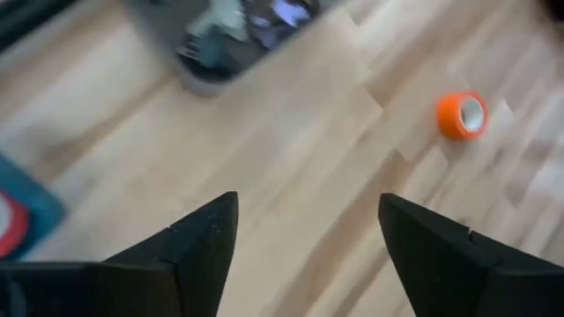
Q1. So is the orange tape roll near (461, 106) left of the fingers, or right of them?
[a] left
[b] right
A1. b

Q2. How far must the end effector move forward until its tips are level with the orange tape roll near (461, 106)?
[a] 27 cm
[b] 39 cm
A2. a

